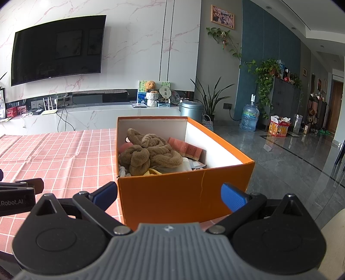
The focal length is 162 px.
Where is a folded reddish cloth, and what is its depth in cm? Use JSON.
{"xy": [186, 148], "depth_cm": 37.1}
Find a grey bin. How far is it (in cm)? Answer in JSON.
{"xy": [191, 108], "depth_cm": 160.3}
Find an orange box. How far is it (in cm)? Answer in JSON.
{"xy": [185, 194], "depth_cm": 21.3}
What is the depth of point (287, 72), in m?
2.285
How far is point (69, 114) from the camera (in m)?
1.382
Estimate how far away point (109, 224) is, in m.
0.065
